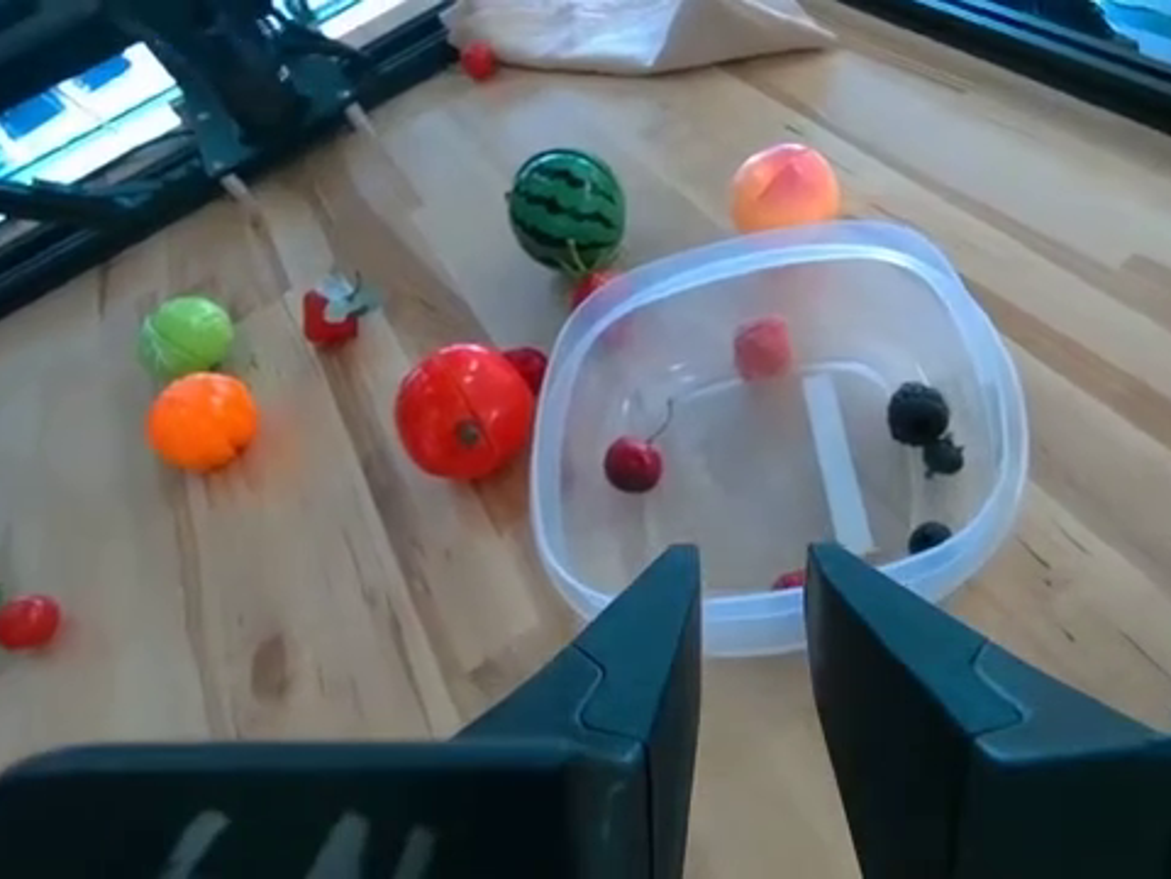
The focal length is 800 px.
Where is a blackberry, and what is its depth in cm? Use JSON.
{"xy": [945, 452], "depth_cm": 30.2}
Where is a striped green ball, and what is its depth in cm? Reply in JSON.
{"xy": [564, 196], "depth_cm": 39.7}
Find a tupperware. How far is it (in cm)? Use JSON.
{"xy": [794, 474], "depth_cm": 32.4}
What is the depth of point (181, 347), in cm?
44.4
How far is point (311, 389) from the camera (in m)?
0.437
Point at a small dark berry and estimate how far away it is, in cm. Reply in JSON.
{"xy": [918, 406], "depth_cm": 30.4}
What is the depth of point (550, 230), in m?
0.398
